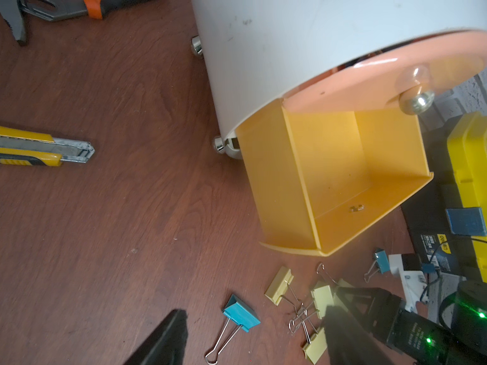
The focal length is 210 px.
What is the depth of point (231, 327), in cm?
29.6
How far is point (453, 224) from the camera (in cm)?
48.1
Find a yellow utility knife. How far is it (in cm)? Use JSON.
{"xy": [19, 146], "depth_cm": 18.5}
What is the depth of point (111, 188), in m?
0.233
